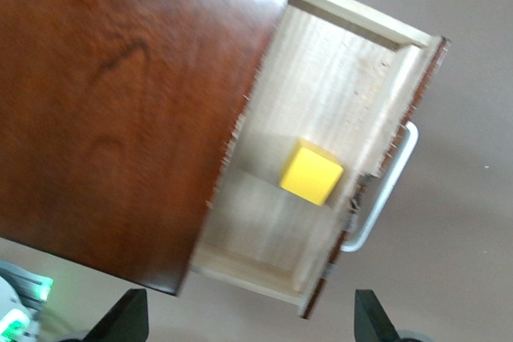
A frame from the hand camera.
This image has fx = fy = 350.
Suppose the robot wants the handle to leave its view as fast as possible. Should it rotate the camera left or right?
a: left
b: right
a
Would a leftward sideways sweep of the gripper, in the camera's view, be the direction that could clip the handle?
a: no
b: yes
a
Would a gripper starting at the right edge of the image have more or less risk of hitting the drawer at column 345, row 74 than one at the left edge?
a: less
b: more
b
